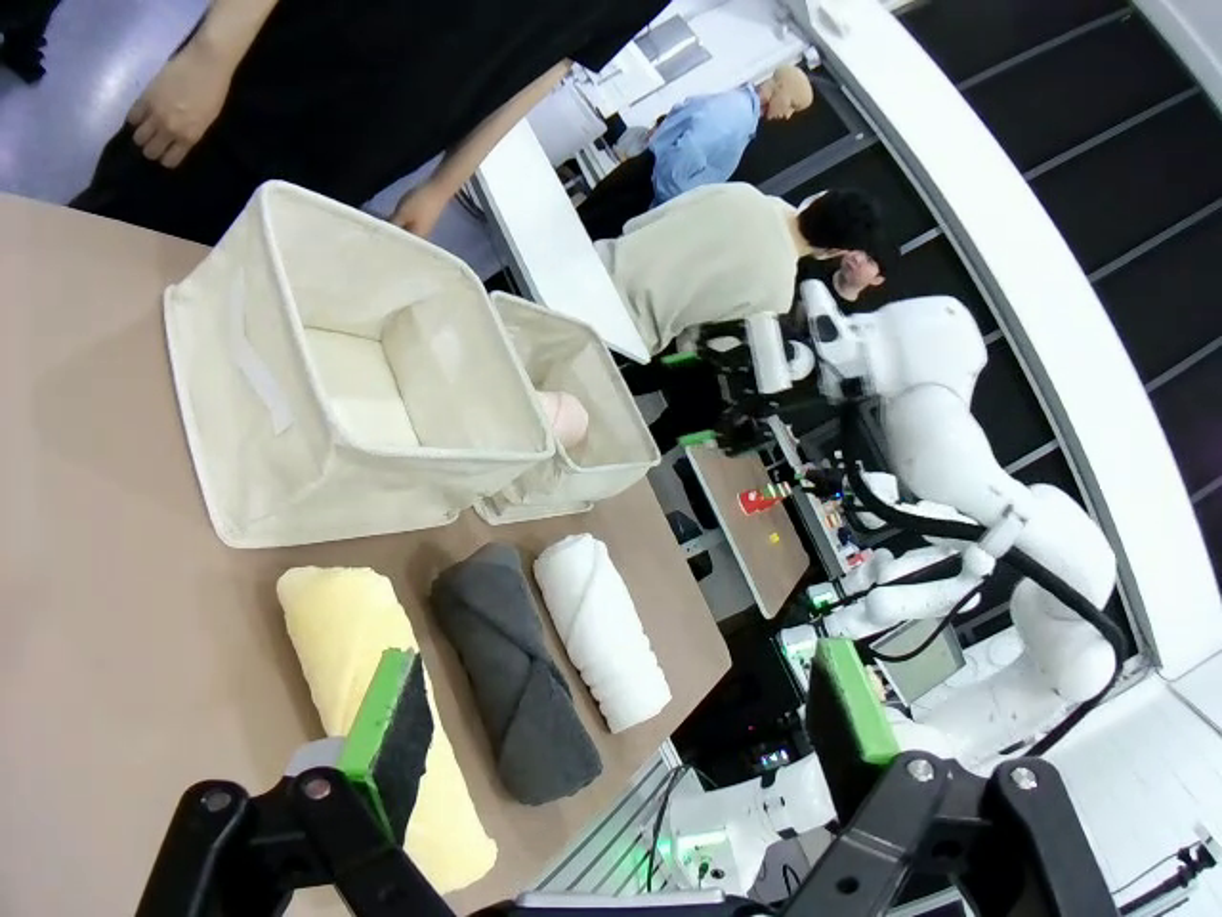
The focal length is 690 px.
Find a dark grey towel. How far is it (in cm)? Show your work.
Location: (485, 610)
Opposite edges: (467, 561), (561, 795)
Apparent span = √((561 − 467)² + (795 − 561)²) = 252 px
Real span ≈ 20.1 cm
Distance from the camera = focal length × real span / apparent span = 690 × 20.1 / 252 = 55.0 cm
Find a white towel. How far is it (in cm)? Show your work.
Location: (587, 600)
Opposite edges: (561, 540), (643, 721)
Apparent span = √((643 − 561)² + (721 − 540)²) = 199 px
Real span ≈ 21.0 cm
Distance from the camera = focal length × real span / apparent span = 690 × 21.0 / 199 = 72.8 cm
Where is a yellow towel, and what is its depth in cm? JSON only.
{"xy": [346, 616], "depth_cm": 40.1}
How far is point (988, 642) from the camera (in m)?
3.98
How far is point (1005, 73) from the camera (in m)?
3.34
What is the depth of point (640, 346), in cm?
169.3
